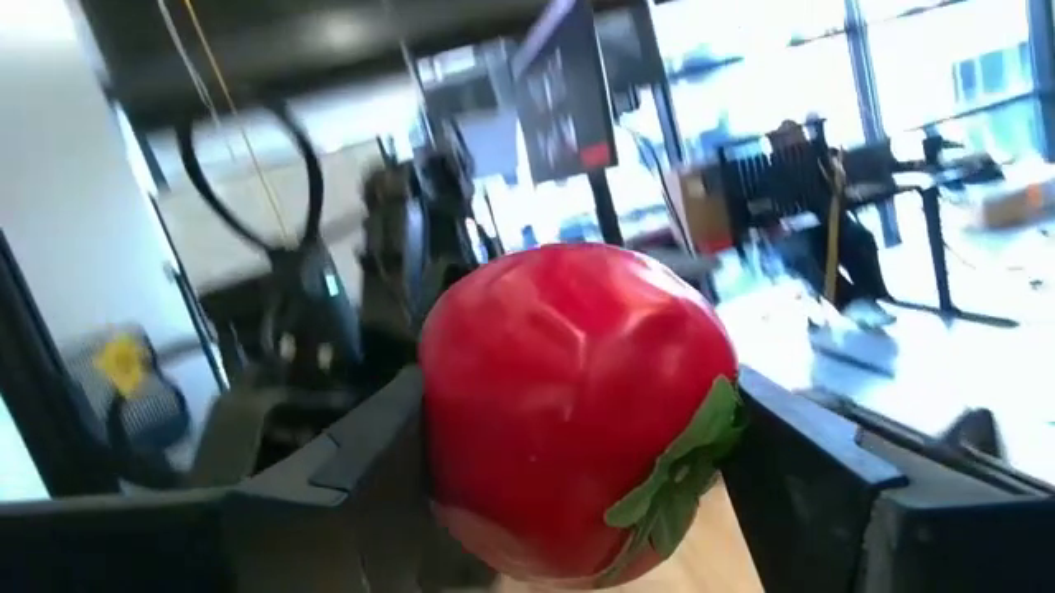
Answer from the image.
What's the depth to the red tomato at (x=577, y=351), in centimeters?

8.6 centimeters.

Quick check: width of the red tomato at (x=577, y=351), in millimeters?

48 millimeters.

